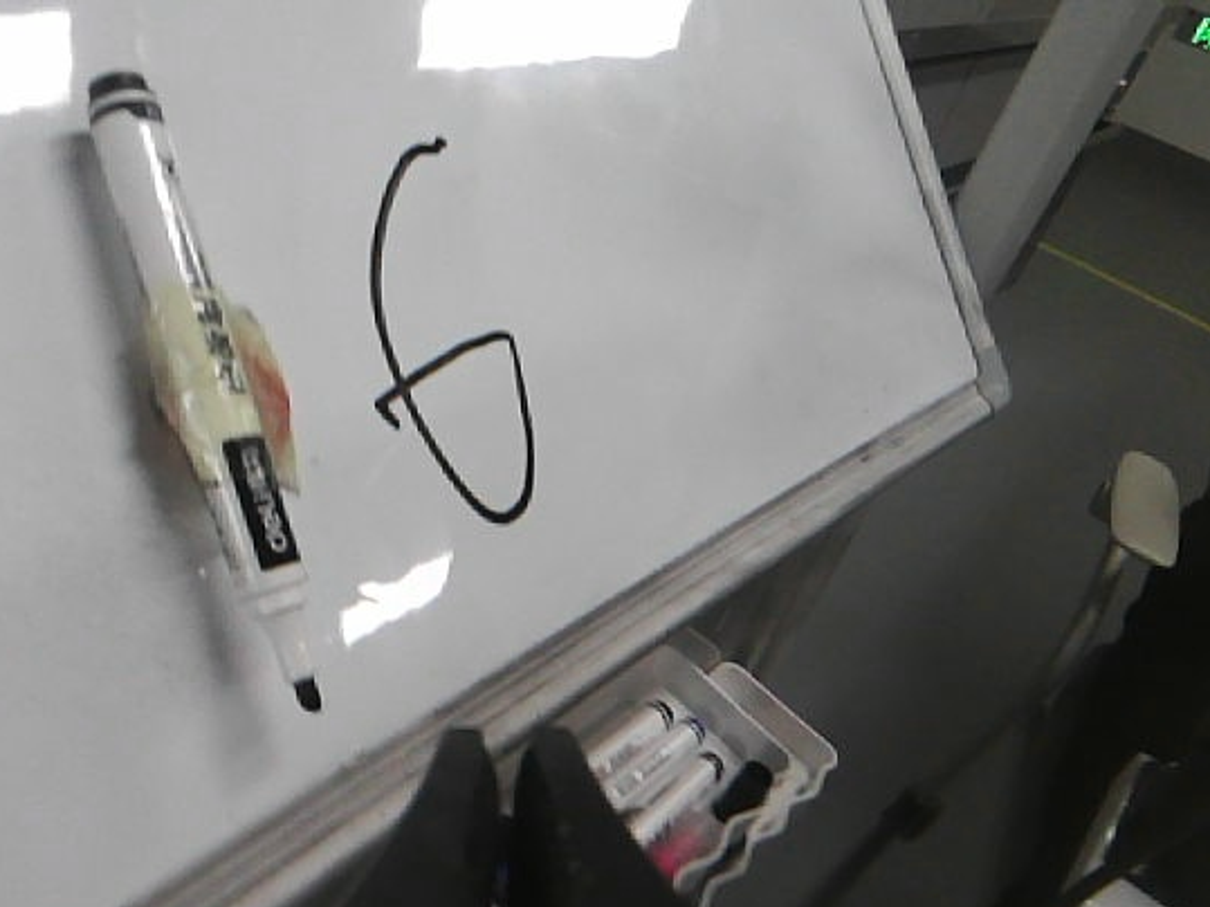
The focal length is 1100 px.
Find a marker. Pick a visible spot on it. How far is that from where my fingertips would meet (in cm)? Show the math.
Where the fingertips would meet: pixel (506, 808), depth ≈ 11.6 cm
Marker: pixel (203, 387), depth ≈ 23.5 cm
Forward = object depth - fingertip depth = 23.5 - 11.6 = 11.9 cm
Right of the fingertips ≈ -6.5 cm
Down from the fingertips ≈ -5.6 cm
Distance = √(forward² + right² + down²) = √(11.9² + (-6.5)² + (-5.6)²) = 14.7 cm
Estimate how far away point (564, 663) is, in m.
0.32
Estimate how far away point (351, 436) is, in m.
0.28
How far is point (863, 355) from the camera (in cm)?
47.4
